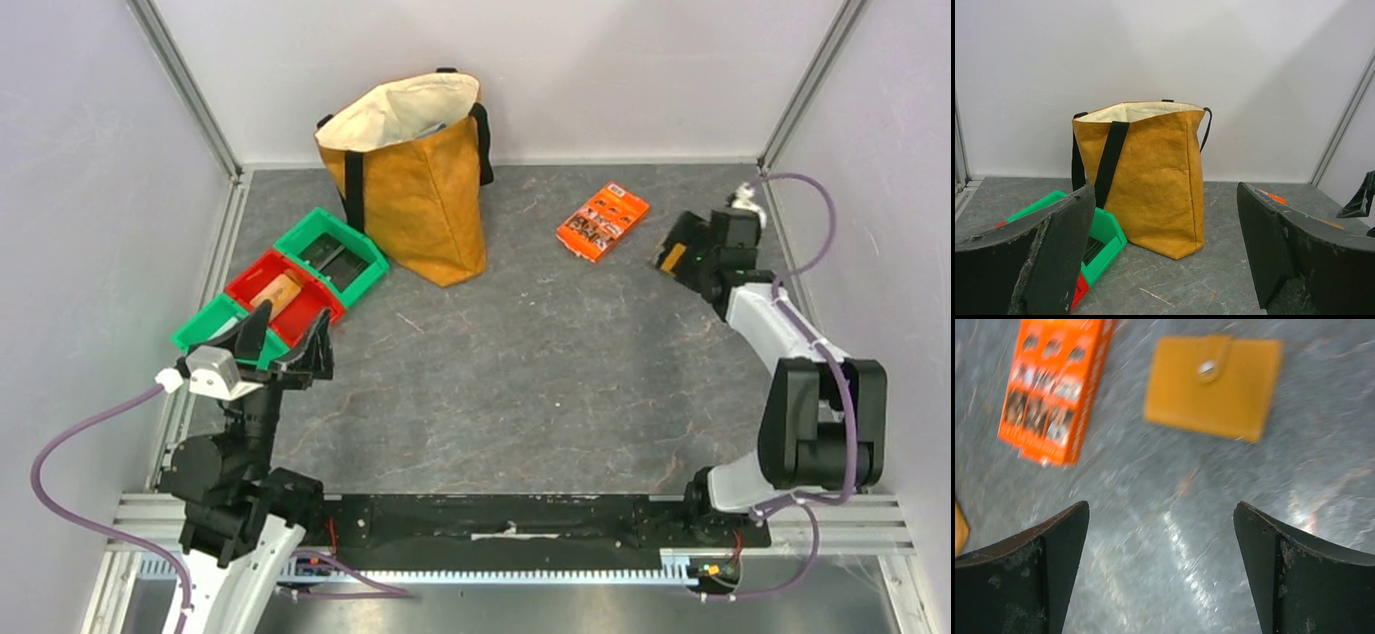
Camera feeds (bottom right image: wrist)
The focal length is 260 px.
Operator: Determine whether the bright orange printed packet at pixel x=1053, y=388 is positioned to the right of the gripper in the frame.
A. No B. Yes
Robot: A
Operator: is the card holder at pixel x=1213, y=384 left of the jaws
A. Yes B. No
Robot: B
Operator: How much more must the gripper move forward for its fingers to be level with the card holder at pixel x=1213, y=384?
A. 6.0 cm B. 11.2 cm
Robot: B
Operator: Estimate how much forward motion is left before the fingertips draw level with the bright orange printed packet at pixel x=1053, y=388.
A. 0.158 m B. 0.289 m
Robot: A
